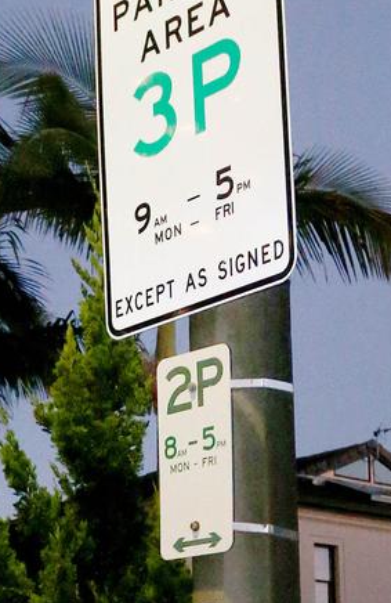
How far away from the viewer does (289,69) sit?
3.65 metres

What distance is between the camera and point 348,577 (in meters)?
29.4

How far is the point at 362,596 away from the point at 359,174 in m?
12.7

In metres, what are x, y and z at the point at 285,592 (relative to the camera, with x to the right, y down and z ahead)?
(0.18, 0.59, 3.40)

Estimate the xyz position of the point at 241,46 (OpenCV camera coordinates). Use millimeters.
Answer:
(96, -545, 3693)

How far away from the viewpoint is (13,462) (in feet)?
20.2

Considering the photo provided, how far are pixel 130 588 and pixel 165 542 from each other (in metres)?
2.31

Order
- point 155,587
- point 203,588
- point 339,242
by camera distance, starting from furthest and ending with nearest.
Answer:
point 339,242
point 155,587
point 203,588

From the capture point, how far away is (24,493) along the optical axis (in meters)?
6.19

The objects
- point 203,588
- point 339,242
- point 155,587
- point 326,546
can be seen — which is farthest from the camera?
point 326,546

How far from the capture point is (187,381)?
3.60 meters

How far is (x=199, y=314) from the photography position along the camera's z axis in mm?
3664

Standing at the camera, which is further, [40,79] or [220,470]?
[40,79]

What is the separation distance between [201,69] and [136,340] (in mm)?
2821

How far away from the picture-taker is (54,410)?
20.1 ft

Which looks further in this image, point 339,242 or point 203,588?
point 339,242

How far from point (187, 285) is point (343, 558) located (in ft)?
86.1

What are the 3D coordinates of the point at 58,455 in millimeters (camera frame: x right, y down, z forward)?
(-492, 554, 6062)

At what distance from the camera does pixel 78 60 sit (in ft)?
62.6

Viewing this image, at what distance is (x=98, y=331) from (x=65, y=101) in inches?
511

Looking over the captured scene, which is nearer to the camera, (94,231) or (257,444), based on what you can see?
(257,444)

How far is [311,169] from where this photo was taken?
61.1 ft

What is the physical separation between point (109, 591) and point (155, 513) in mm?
338
